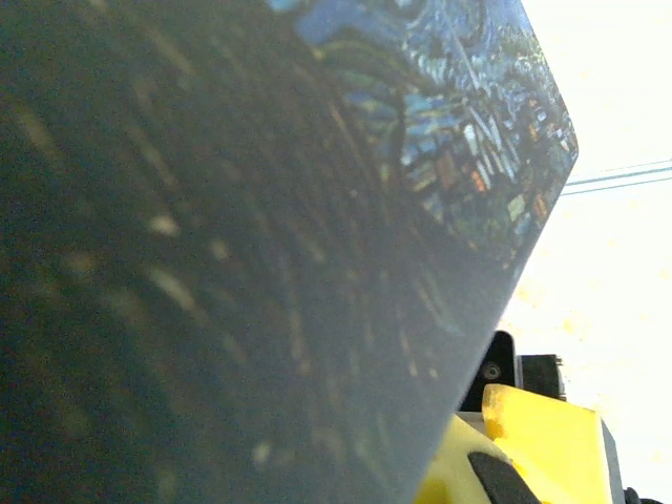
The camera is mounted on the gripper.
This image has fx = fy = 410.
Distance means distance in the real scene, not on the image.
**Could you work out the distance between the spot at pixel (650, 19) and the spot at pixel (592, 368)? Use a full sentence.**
The segment joining the spot at pixel (650, 19) and the spot at pixel (592, 368) has a length of 517 millimeters.

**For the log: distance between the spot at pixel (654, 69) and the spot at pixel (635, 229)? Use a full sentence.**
The spot at pixel (654, 69) and the spot at pixel (635, 229) are 315 millimeters apart.

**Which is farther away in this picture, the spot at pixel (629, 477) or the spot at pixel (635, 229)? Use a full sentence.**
Measured from the camera, the farther of the spot at pixel (629, 477) and the spot at pixel (635, 229) is the spot at pixel (635, 229).

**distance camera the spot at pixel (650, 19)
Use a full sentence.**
The estimated depth of the spot at pixel (650, 19) from the camera is 505 millimeters.

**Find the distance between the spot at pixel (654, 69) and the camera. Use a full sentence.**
The estimated depth of the spot at pixel (654, 69) from the camera is 577 millimeters.

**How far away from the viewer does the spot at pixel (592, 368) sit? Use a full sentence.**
Along the camera's viewing axis, the spot at pixel (592, 368) is 689 millimeters out.

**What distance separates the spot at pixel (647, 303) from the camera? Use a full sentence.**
As far as I can tell, the spot at pixel (647, 303) is 718 millimeters from the camera.

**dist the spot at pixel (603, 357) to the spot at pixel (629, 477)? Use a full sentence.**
The direct distance between the spot at pixel (603, 357) and the spot at pixel (629, 477) works out to 178 millimeters.

